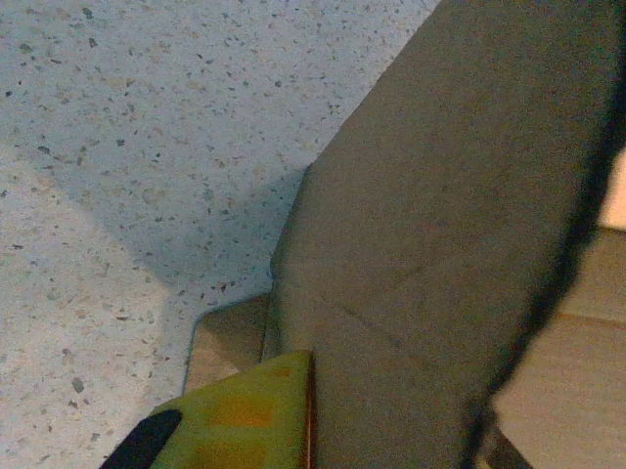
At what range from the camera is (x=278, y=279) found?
0.15 metres

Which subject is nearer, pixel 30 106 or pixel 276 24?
pixel 30 106

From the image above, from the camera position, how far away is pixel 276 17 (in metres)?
0.18

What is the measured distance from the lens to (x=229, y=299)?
160 mm

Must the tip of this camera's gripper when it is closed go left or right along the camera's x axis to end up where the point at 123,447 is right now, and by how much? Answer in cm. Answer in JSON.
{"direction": "left", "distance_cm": 2.9}

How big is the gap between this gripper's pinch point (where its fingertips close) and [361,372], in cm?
3.1

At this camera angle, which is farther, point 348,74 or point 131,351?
point 348,74

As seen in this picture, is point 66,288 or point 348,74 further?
point 348,74

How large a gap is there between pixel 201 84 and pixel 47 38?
0.06m

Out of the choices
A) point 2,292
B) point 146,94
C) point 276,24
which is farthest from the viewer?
point 276,24

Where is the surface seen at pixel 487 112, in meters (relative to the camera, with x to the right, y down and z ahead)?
(0.024, -0.017, 0.052)

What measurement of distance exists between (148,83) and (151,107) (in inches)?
0.40

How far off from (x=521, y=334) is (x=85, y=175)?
0.498ft

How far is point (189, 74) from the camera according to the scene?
0.528 ft

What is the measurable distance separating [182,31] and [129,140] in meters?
0.05

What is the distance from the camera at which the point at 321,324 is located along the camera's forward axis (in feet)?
0.29

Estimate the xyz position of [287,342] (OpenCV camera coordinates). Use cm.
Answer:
(-0.8, 3.3, 11.6)

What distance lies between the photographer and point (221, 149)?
164 millimetres

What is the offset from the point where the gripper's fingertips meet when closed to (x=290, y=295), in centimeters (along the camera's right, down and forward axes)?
(-0.8, -1.4, 3.1)

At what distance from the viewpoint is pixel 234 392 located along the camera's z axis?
71 mm

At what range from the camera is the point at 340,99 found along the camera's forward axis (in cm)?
19.0

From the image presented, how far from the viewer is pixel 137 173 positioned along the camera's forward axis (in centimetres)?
15.0

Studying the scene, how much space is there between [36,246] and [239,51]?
0.12 metres

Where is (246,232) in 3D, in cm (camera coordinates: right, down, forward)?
(-2.9, -0.1, 16.5)

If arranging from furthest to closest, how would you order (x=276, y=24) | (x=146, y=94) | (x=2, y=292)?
(x=276, y=24), (x=146, y=94), (x=2, y=292)

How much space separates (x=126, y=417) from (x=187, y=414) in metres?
0.10

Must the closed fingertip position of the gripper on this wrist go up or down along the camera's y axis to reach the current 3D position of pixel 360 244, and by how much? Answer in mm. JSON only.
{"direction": "up", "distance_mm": 32}
